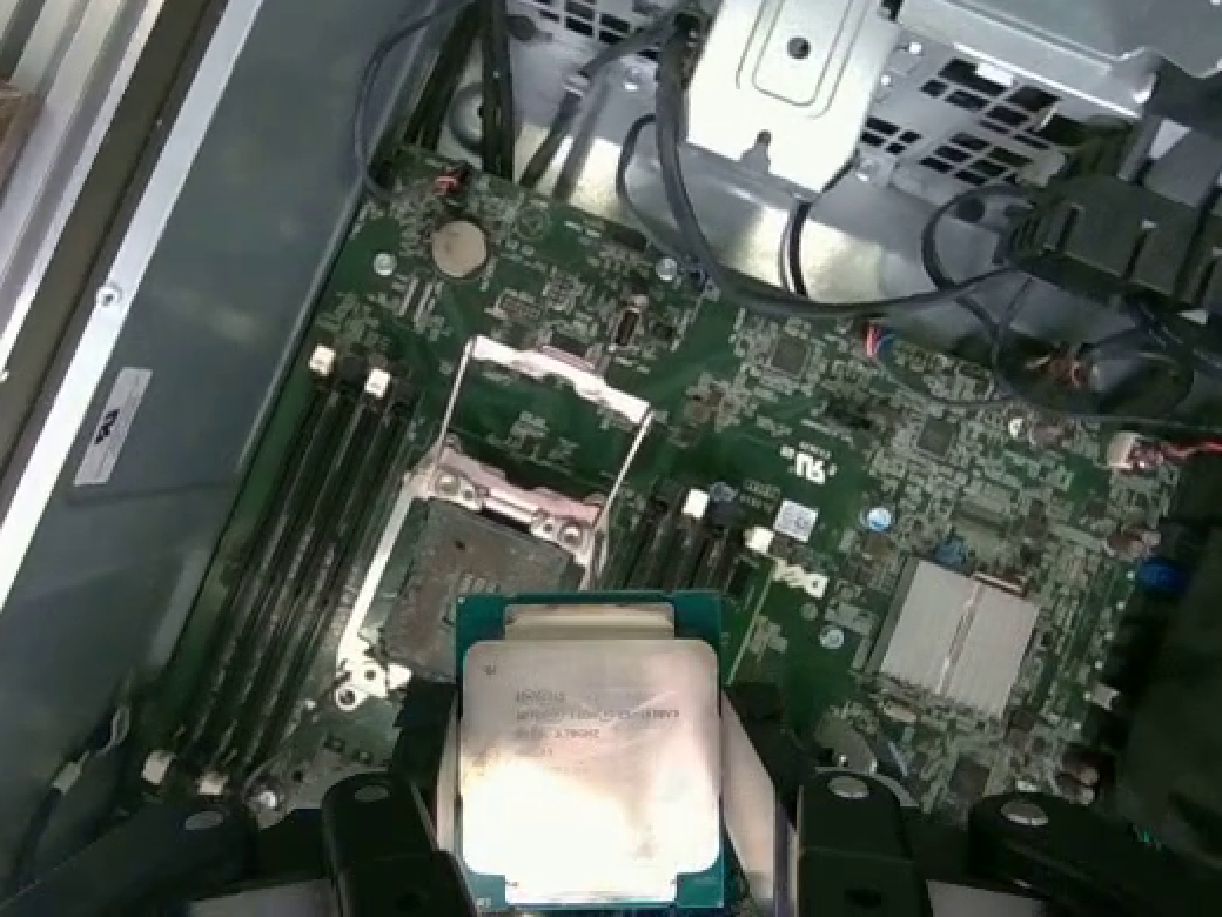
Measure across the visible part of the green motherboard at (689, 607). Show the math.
Real size ≈ 30.0 cm
Opposite edges: (261, 442), (1066, 753)
Size in the image = √((1066 - 261)² + (753 - 442)²) = 863 px
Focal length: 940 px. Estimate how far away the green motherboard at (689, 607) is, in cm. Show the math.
Depth = focal length × real size / size in the image = 940 × 30.0 / 863 = 32.7 cm
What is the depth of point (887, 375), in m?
0.329
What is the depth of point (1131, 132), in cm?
25.7
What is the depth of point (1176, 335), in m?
0.257
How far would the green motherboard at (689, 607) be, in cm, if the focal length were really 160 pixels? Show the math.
Depth = focal length × real size / size in the image = 160 × 30.0 / 863 = 5.6 cm
